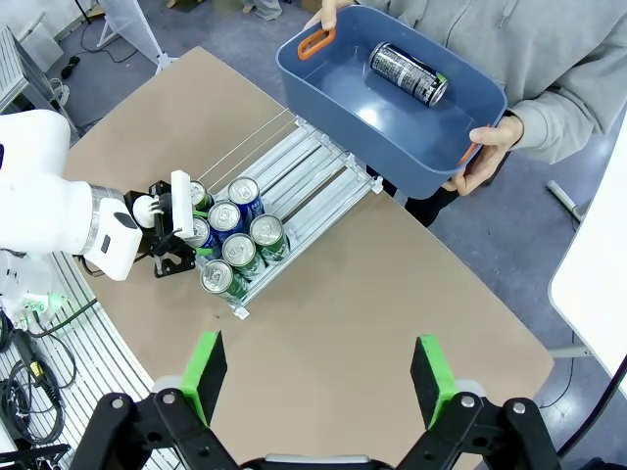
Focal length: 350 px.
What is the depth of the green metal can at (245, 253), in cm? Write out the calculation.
Physical span ≈ 4.7 cm
Opposite edges: (233, 267), (255, 244)
Apparent span = √((255 − 233)² + (267 − 244)²) = 32 px
Depth = focal length × physical span ÷ apparent span = 350 × 4.7 ÷ 32 = 51.4 cm
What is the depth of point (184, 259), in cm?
48.6
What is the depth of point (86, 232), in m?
0.335
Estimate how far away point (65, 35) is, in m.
2.152
